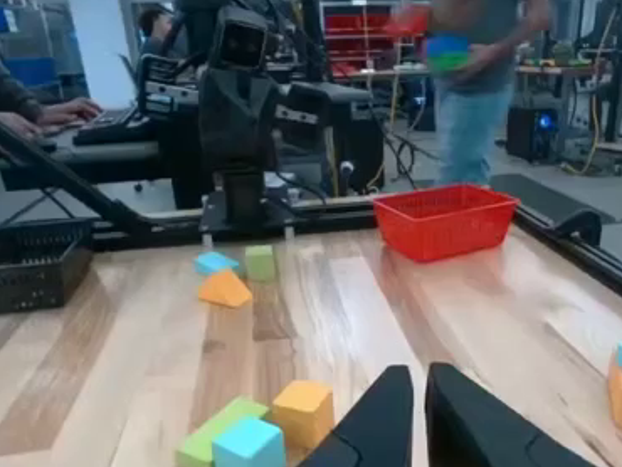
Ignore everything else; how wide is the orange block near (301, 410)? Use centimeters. around 4.0 cm
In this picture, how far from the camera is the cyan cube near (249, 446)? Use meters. around 0.311 m
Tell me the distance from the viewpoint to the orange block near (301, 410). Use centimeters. around 34.0 cm
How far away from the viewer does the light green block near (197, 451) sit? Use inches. around 12.9 in
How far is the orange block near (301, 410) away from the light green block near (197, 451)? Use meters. around 0.066 m
